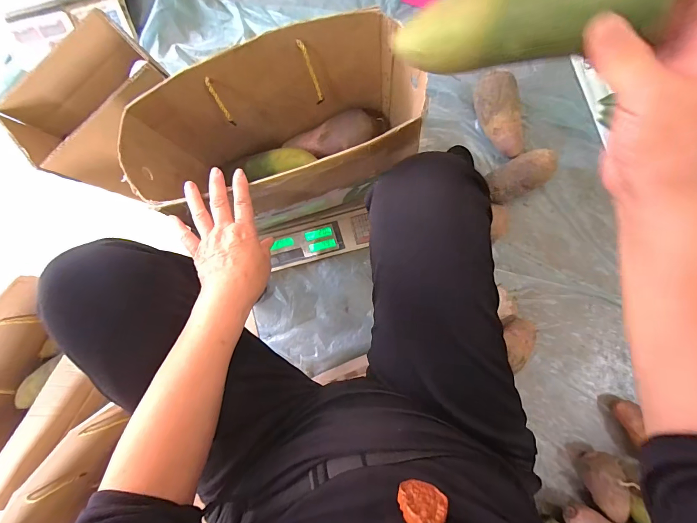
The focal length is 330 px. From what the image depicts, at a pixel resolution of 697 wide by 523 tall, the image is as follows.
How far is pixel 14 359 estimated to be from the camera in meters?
0.608

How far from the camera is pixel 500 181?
0.673 metres

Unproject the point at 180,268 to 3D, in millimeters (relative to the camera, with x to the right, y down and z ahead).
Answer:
(-197, 9, 389)

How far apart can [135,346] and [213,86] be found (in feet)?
1.171

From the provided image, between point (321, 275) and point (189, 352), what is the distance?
44.8 centimetres

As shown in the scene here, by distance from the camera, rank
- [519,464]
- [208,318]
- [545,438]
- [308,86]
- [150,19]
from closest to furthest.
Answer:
[208,318] < [519,464] < [308,86] < [545,438] < [150,19]

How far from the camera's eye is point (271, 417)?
0.380m

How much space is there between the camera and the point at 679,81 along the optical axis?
18.6cm

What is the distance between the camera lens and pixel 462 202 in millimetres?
323

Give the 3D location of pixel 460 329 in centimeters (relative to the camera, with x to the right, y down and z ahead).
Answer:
(11.2, 6.8, 33.6)

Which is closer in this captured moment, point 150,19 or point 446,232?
point 446,232

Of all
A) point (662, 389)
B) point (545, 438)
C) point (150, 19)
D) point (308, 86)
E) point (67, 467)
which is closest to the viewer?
point (662, 389)

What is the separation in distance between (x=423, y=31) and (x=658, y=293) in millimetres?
261

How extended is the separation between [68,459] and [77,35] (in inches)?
28.35

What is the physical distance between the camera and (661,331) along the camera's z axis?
0.759 feet

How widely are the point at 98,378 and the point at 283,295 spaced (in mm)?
435

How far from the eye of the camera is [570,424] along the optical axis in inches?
27.30

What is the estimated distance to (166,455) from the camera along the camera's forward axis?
28.2 centimetres

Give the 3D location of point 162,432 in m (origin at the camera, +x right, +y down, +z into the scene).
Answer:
(-0.159, 0.145, 0.283)

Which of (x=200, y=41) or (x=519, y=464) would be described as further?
(x=200, y=41)

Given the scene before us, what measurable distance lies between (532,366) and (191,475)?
25.96 inches

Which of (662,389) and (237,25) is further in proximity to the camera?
(237,25)

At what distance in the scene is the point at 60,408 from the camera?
0.532 metres
